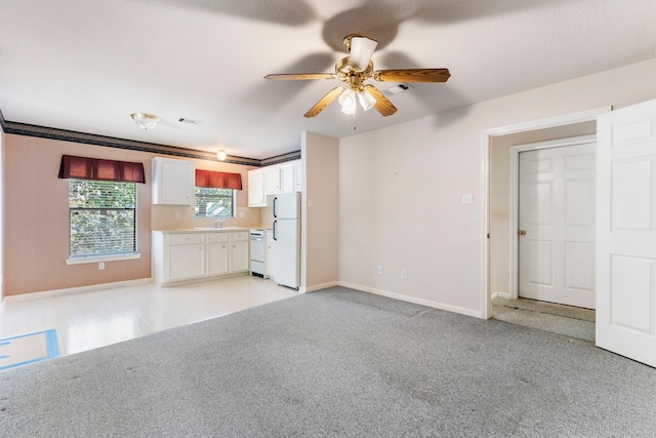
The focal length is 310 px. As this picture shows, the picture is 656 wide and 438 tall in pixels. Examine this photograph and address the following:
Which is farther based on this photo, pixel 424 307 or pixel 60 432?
pixel 424 307

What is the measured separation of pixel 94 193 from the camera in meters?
4.65

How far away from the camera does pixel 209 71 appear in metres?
2.58

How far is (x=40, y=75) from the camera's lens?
263 cm

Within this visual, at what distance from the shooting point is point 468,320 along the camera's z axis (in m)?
3.22

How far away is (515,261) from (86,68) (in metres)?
5.09

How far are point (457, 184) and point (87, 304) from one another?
4803 mm

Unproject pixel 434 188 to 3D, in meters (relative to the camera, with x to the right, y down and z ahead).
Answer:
(1.29, -0.37, 3.73)

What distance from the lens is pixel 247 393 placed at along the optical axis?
1.91m

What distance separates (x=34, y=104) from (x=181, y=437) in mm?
3831

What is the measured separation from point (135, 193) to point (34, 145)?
133 cm

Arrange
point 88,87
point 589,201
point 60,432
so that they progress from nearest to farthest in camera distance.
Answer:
point 60,432, point 88,87, point 589,201

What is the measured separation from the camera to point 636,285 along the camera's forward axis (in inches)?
92.4

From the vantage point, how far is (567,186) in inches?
149

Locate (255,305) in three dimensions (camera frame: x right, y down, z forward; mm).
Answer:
(-908, 1082, 3852)

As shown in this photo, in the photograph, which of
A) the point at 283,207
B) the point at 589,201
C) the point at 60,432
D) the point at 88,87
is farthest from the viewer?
the point at 283,207

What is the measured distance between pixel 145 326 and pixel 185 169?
2.93m

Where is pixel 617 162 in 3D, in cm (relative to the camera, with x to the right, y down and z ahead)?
(230, -45, 243)

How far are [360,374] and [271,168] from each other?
4342 millimetres

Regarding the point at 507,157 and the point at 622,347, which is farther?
the point at 507,157

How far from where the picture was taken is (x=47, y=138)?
424cm

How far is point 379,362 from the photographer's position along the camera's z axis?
7.57ft

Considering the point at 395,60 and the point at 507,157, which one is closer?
the point at 395,60
